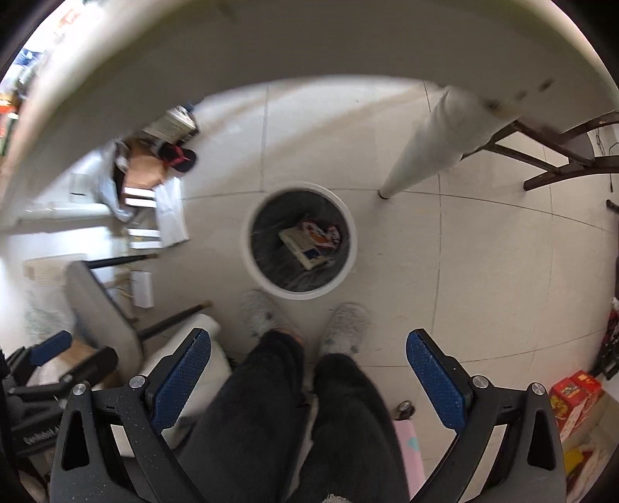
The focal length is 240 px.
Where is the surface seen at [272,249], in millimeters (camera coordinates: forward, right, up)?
(588, -86, 33)

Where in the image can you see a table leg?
(430, 143)

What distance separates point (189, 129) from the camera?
72.6 cm

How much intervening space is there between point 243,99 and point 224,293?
73.2 centimetres

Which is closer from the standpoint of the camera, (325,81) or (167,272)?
(325,81)

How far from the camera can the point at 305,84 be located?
0.677m

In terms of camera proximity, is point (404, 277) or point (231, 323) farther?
point (231, 323)

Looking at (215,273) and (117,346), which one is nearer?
(117,346)

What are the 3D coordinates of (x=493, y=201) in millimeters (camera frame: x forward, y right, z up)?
(609, 626, 207)

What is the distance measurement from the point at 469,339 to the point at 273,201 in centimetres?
78.1

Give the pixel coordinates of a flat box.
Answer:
(304, 248)

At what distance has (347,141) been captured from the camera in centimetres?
68.0

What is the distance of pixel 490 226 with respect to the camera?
0.623 metres

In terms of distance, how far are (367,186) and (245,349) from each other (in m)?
0.711

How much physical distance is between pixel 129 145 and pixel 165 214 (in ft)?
1.119

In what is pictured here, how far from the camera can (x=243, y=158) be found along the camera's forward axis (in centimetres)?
75.0

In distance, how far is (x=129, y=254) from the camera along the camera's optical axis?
2.893ft

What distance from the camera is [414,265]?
0.690 metres

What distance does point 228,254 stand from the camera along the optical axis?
801mm
